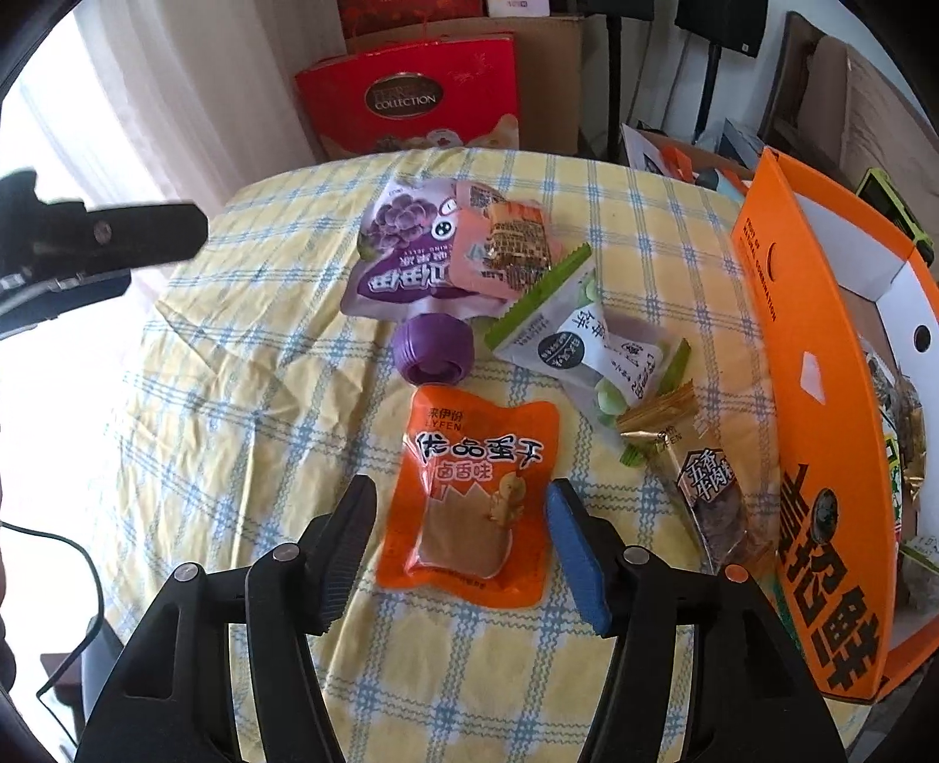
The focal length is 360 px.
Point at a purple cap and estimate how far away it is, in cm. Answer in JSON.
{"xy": [434, 347], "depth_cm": 13.1}
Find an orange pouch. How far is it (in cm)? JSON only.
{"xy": [469, 499], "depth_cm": 11.7}
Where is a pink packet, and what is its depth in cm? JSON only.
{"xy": [499, 247], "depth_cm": 15.3}
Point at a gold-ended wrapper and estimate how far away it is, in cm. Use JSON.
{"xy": [703, 488], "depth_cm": 9.7}
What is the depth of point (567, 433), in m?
0.134
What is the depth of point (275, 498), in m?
0.134
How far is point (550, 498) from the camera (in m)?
0.108
